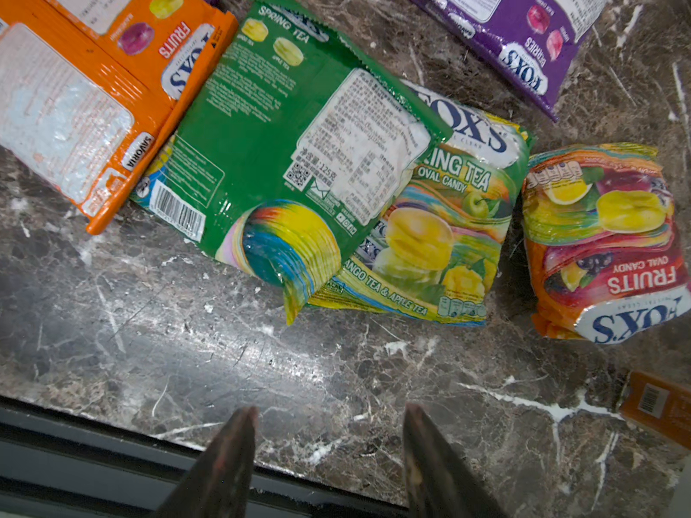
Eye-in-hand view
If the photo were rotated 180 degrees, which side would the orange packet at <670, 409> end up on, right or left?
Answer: left
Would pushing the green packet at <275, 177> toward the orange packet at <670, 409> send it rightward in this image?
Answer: yes
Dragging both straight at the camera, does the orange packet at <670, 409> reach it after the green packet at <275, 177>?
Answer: yes
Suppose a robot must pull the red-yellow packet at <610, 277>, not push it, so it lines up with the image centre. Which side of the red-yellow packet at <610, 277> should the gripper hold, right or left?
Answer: left
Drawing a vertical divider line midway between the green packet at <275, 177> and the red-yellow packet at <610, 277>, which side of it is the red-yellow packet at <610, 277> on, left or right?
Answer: right
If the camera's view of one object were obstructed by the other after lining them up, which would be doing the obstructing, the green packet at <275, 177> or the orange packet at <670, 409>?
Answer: the green packet
